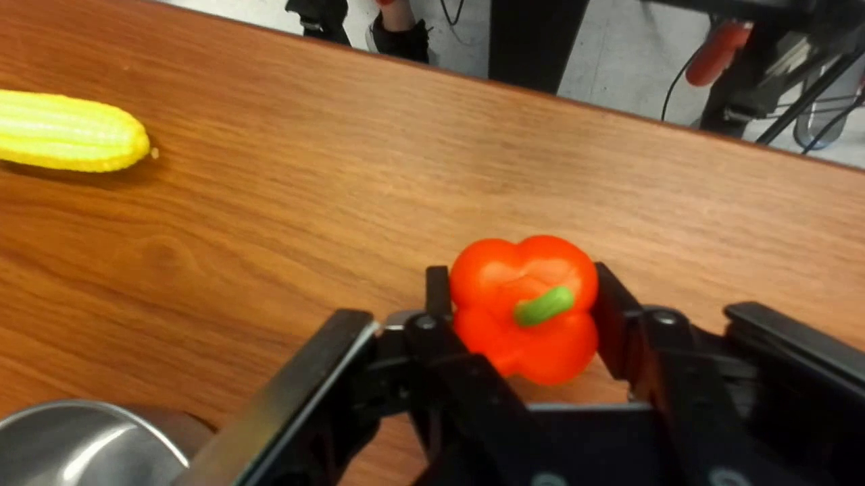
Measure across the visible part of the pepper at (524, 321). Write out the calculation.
True size ≈ 4.3 cm
Edges: (524, 239), (524, 376)
Apparent size = 376 − 239 = 137 px
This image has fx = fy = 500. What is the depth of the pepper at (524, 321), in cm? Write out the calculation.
Depth = focal length × true size / apparent size = 500 × 4.3 / 137 = 15.7 cm
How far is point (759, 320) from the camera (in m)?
0.122
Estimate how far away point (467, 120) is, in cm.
23.8
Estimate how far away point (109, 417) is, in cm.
21.2
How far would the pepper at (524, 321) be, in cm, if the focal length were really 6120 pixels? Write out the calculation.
Depth = focal length × true size / apparent size = 6120 × 4.3 / 137 = 192.1 cm
